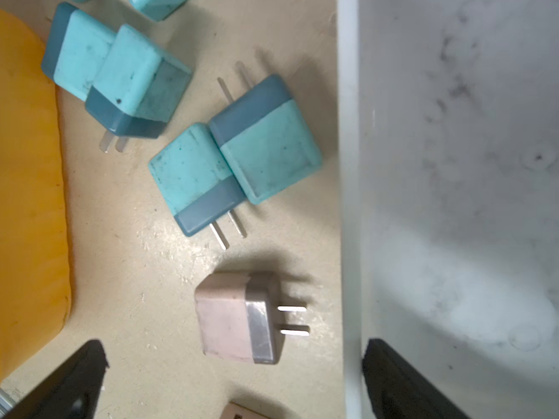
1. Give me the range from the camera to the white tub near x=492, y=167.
146 mm
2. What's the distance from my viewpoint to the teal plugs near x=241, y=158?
137 mm
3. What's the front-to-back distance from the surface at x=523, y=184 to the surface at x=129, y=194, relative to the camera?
34 mm
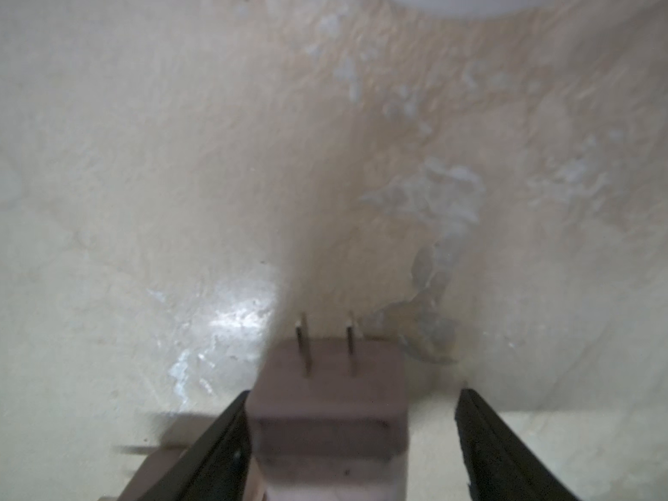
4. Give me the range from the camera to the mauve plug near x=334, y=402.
73 mm
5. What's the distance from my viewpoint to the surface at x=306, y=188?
79 mm
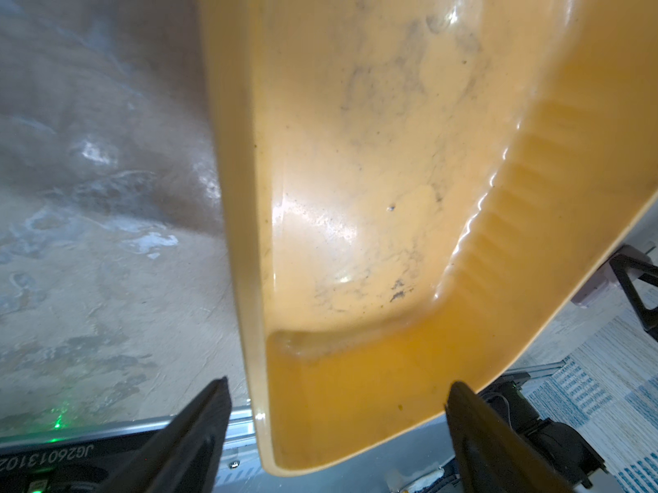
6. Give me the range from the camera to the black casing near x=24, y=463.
163 mm
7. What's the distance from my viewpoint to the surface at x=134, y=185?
103 mm
